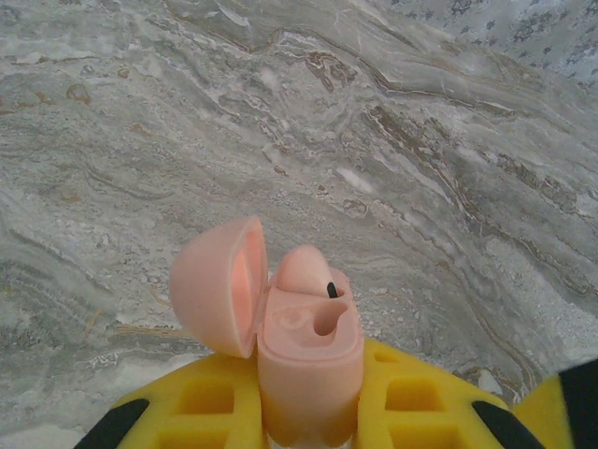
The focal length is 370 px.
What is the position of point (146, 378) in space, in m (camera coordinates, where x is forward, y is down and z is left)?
(0.183, 0.077, 0.079)

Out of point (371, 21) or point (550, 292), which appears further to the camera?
point (371, 21)

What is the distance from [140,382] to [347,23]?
0.377 metres

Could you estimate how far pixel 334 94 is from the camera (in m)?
0.329

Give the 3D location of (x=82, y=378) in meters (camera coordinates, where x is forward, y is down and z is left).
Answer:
(0.172, 0.073, 0.105)

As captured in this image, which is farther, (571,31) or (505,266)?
(571,31)

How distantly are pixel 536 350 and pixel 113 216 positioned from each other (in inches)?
13.00

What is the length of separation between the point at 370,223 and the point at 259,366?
0.226 meters

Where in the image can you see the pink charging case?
[308,359]

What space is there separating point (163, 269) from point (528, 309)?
0.297 meters

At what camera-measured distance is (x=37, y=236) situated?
189 millimetres

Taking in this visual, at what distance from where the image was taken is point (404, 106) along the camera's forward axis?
0.363 meters

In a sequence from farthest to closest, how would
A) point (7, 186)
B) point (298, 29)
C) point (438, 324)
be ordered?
point (298, 29), point (438, 324), point (7, 186)

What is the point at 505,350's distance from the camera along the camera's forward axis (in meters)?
0.283

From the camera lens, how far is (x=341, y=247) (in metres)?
0.263

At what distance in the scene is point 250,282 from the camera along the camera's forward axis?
7.8 cm

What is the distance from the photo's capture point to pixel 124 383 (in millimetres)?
178

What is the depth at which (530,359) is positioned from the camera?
0.289m
